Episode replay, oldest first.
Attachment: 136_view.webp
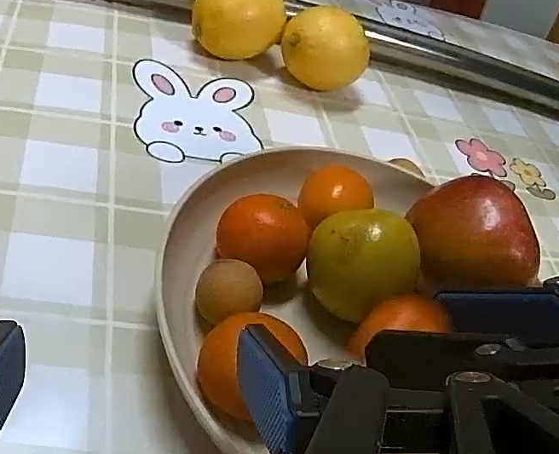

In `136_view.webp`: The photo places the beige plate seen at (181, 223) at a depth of ten inches.
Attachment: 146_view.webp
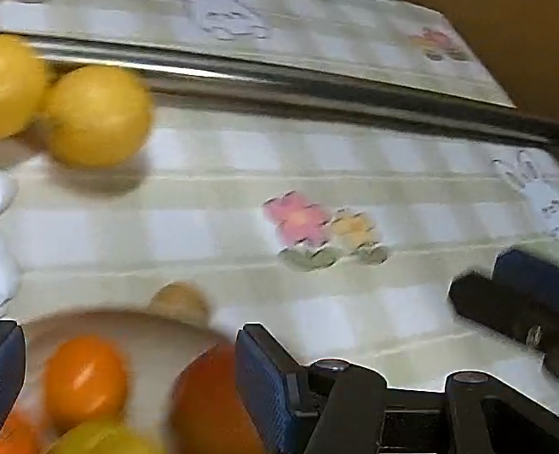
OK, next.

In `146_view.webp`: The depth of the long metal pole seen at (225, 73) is sixteen inches.
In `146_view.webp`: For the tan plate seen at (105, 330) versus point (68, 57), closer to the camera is the tan plate seen at (105, 330).
